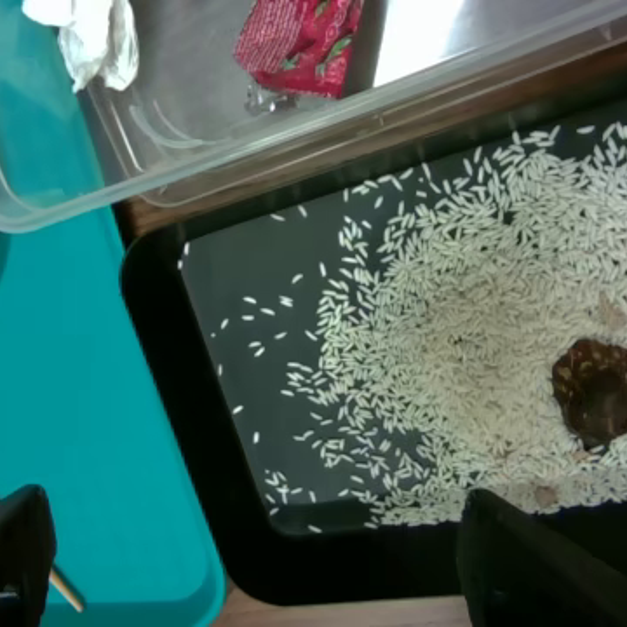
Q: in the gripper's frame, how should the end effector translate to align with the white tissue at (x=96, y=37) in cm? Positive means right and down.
(-6.6, -7.8)
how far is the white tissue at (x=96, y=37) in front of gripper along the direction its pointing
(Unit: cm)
18.5
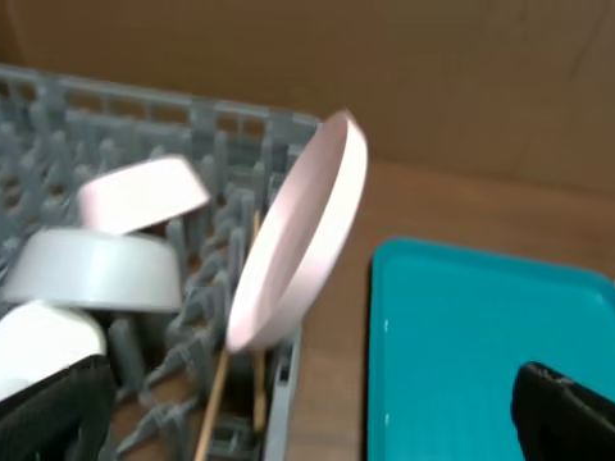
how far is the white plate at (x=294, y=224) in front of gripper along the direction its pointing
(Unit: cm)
26.0
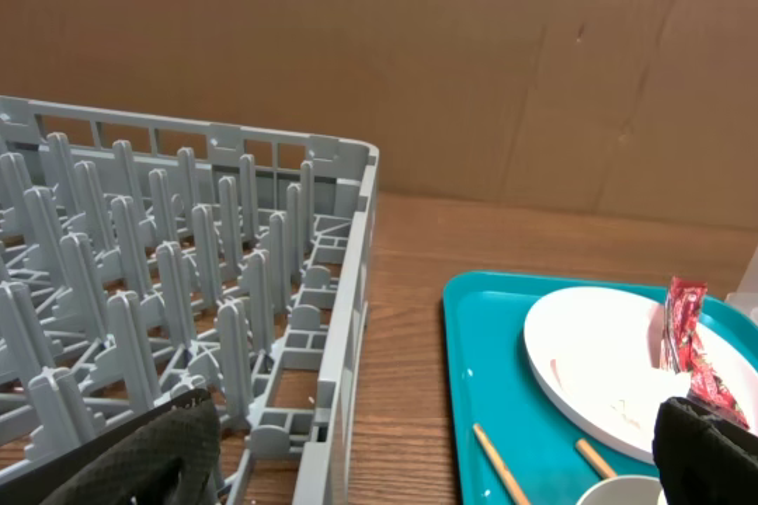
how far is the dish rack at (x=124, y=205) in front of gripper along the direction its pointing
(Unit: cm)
22.1
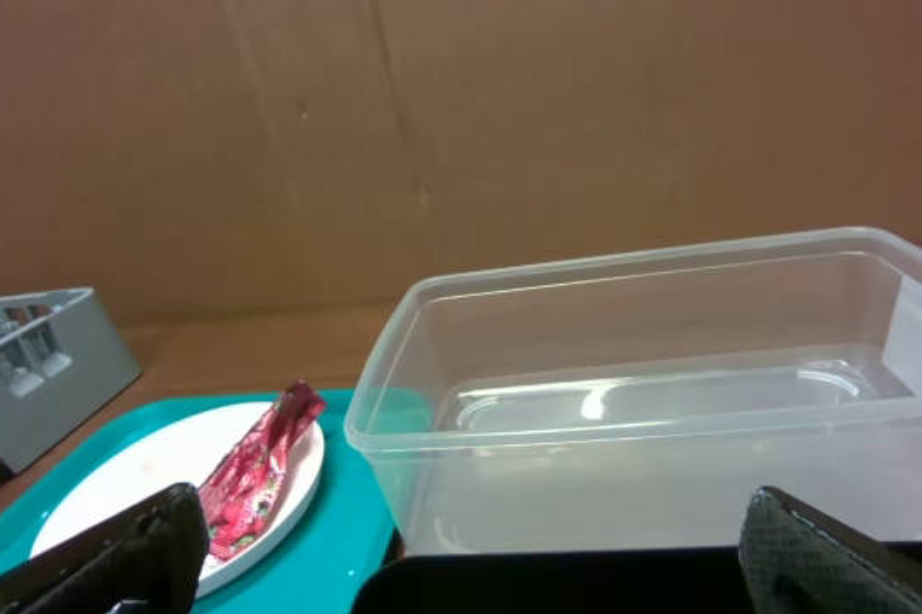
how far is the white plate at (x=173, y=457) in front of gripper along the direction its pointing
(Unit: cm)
27.3
